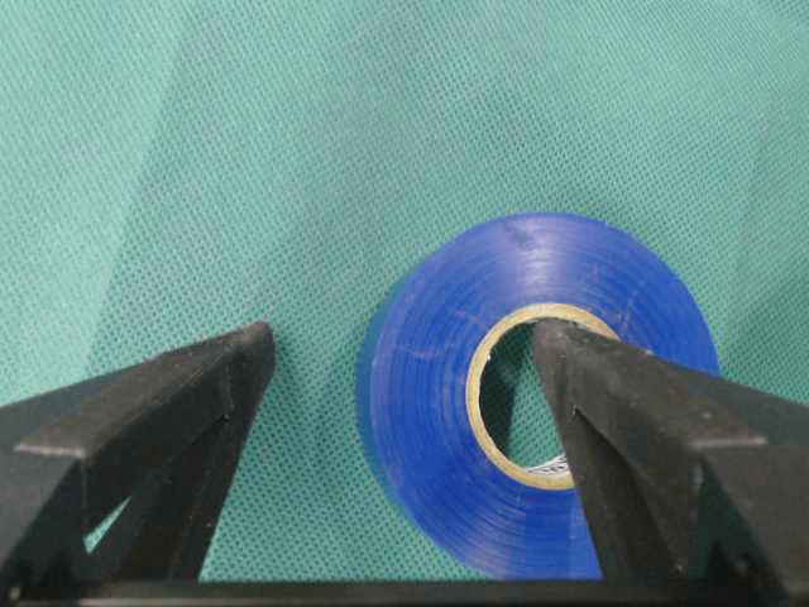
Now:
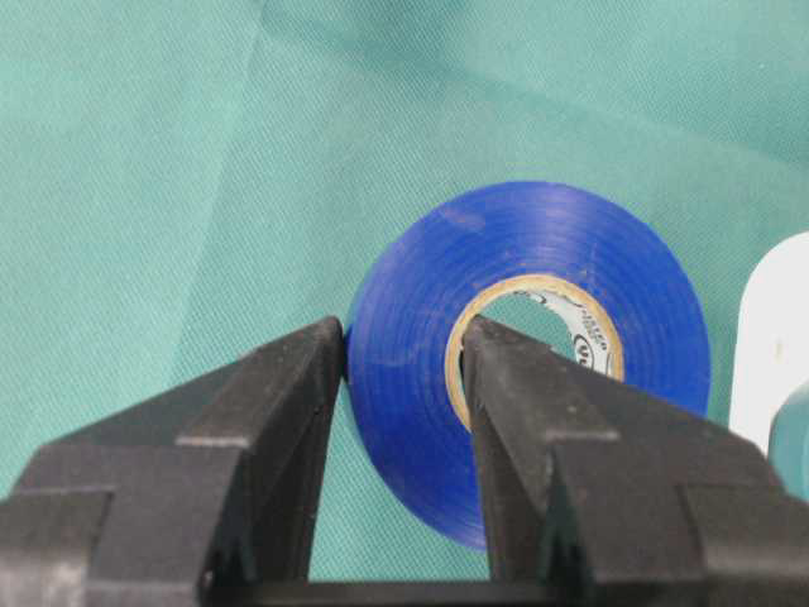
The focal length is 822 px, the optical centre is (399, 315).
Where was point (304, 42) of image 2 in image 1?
out of view
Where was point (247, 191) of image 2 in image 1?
[212, 73]
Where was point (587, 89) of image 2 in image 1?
out of view
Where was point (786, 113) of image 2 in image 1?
out of view
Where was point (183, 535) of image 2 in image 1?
on the gripper
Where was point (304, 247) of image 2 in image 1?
[289, 155]
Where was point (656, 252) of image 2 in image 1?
moved
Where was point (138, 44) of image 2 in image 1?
out of view
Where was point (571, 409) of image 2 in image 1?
on the gripper
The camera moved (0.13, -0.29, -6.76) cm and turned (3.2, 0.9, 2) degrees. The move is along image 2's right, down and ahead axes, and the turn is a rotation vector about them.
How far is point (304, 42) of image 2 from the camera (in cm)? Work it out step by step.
In image 1: out of view, so can't triangulate
Depth by eye: about 25.1 cm
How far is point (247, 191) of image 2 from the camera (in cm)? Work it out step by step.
In image 1: (212, 73)
Lens distortion: small
Without the rotation = (212, 73) rotated by (-3.2, -0.9, -2) degrees = (194, 128)
Parallax in y = 128 - 191 = -63 px
Pixels from centre = 128 - 315 = -187 px
Depth = (focal length * move down - pixels from centre * move ahead) / parallax = (822 * (-0.29) - (-187) * (-6.76)) / (-63) = (-238.38 - 1264.12) / (-63) = -1502.5 / (-63) = 23.8 cm
